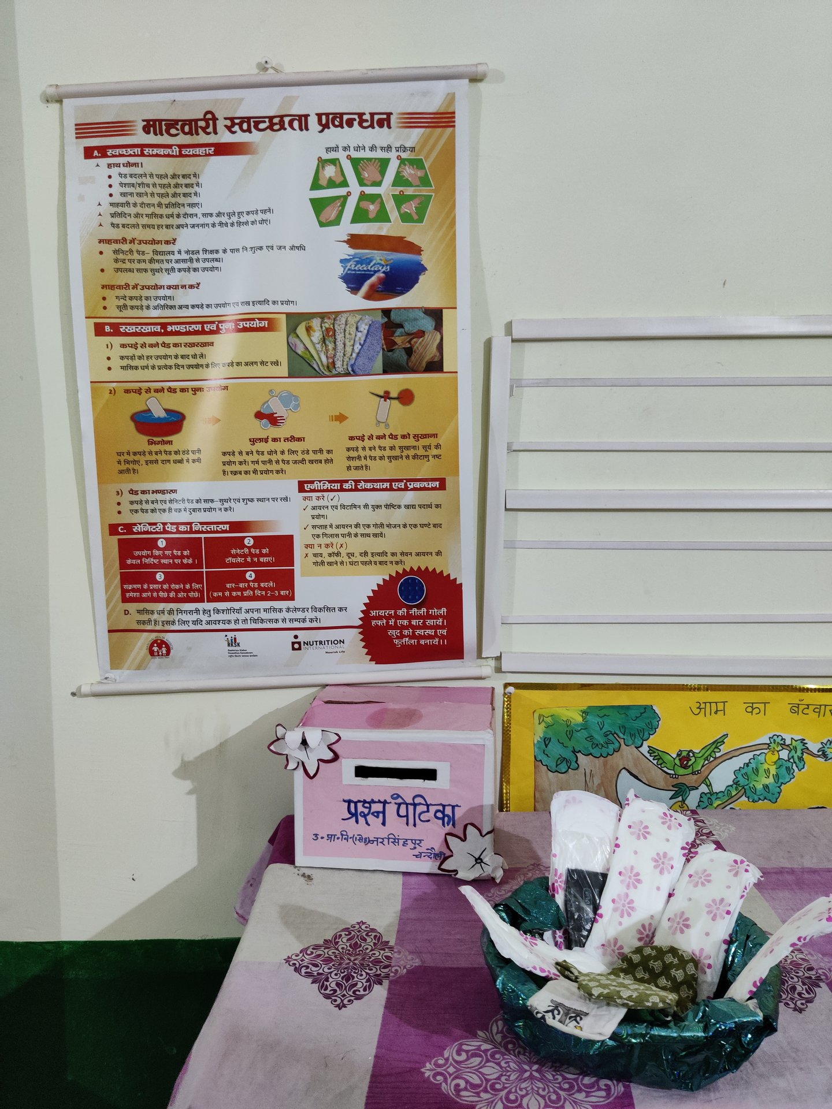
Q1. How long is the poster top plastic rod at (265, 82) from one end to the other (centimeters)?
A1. 61

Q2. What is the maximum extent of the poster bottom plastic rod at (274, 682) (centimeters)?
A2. 64

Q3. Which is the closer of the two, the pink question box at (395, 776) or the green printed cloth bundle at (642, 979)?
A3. green printed cloth bundle

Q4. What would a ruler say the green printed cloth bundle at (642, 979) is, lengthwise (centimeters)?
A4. 14

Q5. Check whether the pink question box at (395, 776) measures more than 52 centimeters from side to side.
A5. No

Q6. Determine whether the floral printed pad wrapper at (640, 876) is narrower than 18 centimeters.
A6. Yes

